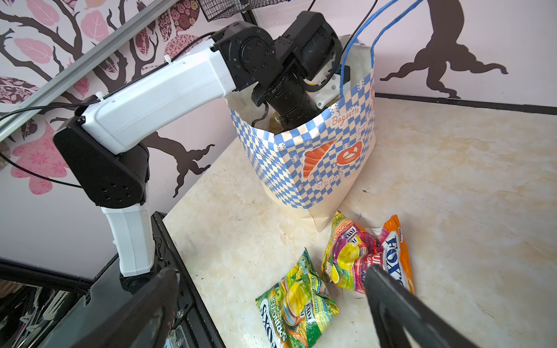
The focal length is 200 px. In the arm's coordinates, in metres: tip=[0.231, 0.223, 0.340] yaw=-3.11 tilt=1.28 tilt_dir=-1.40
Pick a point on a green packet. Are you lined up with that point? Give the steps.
Green packet: pixel (296, 307)
Where the gripper would land if it went straight down: (354, 341)
Gap right in the picture ≈ -0.077 m
Gap up in the picture ≈ 0.040 m
Picture right, in the arm's axes = (cos(yaw), sin(yaw)) = (cos(-3.11), sin(-3.11)) = (-1.000, -0.032)
Picture up, in the arm's axes = (-sin(yaw), cos(yaw)) = (0.032, -1.000)
Move = gap right × picture right + gap up × picture up = -0.077 × (-1.000, -0.032) + 0.040 × (0.032, -1.000) = (0.078, -0.038) m
Goal = tip + move = (0.231, 0.223) + (0.078, -0.038) = (0.309, 0.185) m
Distance to move = √(0.078² + (-0.038)²) = 0.087 m
Lined up (within 0.02 m)? 0.087 ≥ 0.02, so no
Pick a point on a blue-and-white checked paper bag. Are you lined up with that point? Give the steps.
Blue-and-white checked paper bag: pixel (310, 192)
Where the gripper would land if it went straight down: (354, 341)
Gap right in the picture ≈ -0.004 m
Gap up in the picture ≈ 0.177 m
Picture right, in the arm's axes = (cos(yaw), sin(yaw)) = (cos(-3.11), sin(-3.11)) = (-1.000, -0.032)
Picture up, in the arm's axes = (-sin(yaw), cos(yaw)) = (0.032, -1.000)
Move = gap right × picture right + gap up × picture up = -0.004 × (-1.000, -0.032) + 0.177 × (0.032, -1.000) = (0.010, -0.177) m
Goal = tip + move = (0.231, 0.223) + (0.010, -0.177) = (0.241, 0.046) m
Distance to move = √(0.010² + (-0.177)²) = 0.177 m
Lined up (within 0.02 m)? 0.177 ≥ 0.02, so no
